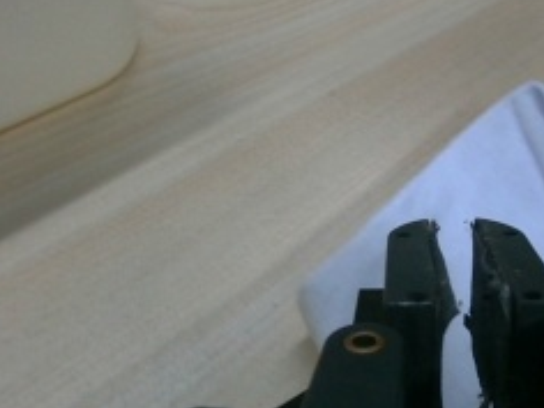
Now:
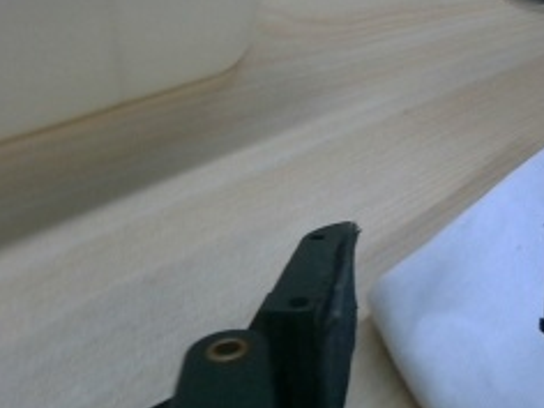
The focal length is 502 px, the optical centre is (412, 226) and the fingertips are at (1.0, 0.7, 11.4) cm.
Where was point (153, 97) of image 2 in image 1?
[28, 124]
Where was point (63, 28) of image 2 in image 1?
out of view
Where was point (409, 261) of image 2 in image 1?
[334, 258]
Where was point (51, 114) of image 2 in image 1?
out of view
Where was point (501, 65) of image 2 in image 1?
[440, 24]
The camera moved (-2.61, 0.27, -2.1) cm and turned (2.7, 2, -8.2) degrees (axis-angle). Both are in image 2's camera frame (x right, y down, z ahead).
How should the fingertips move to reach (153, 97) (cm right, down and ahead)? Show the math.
In image 1: (28, 124)
Lens distortion: small
Without the rotation = (28, 124) rotated by (-2.7, -2, 8.2) degrees = (21, 90)
Shift in x = 21 - 153 = -132 px
Pixels from centre = 21 - 412 = -391 px
Depth = (focal length * move right - pixels from centre * move ahead) / shift = (502 * (-2.61) - (-391) * (-2.1)) / (-132) = (-1310.22 - 821.1) / (-132) = -2131.32 / (-132) = 16.1 cm
Right of the camera = (x - centre x) * depth / focal length = (153 - 412) * 16.1 / 502 = -8.3 cm
Down from the camera = (y - centre y) * depth / focal length = (97 - 226) * 16.1 / 502 = -4.1 cm
From the fingertips = (right, down, depth) - fingertips = (-8.3, -4.1, 16.1) - (1.0, 0.7, 11.4) = (-9.3, -4.8, 4.7) cm
Would closing now pinch that exact spot? no
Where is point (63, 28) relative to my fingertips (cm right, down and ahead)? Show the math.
In image 1: out of view, so can't triangulate
Depth by eye ≈ 11.7 cm
Right of the camera = (x - centre x) * depth / focal length = (63 - 412) * 11.7 / 502 = -8.1 cm
Down from the camera = (y - centre y) * depth / focal length = (28 - 226) * 11.7 / 502 = -4.6 cm
From the fingertips = (right, down, depth) - fingertips = (-8.1, -4.6, 11.7) - (1.0, 0.7, 11.4) = (-9.1, -5.3, 0.3) cm
Would closing now pinch that exact spot? no
